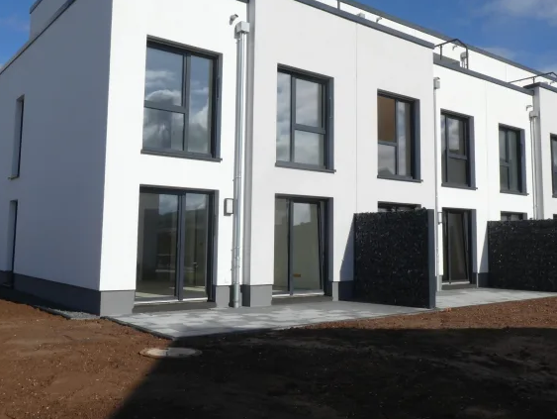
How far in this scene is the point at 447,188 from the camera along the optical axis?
582 inches

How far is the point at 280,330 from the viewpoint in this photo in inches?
323

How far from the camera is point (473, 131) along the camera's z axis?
1573 cm

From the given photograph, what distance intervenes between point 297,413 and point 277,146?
7541mm

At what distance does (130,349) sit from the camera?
6.77m

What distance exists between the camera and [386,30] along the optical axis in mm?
13081

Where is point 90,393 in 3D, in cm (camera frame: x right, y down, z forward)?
(-159, 156, 494)

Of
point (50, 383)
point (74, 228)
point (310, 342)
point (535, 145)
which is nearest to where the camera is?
point (50, 383)

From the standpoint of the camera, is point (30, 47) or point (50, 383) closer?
point (50, 383)

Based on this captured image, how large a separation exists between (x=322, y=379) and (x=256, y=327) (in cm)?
294

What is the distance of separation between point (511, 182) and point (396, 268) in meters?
7.86

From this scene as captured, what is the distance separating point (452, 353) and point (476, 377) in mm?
1140

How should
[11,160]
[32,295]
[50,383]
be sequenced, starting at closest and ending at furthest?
[50,383] → [32,295] → [11,160]

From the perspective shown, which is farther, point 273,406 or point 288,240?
point 288,240

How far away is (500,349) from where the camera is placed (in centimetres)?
699

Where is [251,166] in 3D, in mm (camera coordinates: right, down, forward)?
(-505, -816, 10763)

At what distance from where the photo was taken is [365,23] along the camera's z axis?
1267 centimetres

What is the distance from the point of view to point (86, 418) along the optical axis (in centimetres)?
428

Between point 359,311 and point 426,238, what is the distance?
186cm

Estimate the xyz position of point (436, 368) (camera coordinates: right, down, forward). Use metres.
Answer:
(1.66, 1.67, 5.95)

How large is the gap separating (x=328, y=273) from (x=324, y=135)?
2961 mm

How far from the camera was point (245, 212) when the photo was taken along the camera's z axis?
35.3 feet

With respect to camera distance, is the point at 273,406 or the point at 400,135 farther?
the point at 400,135
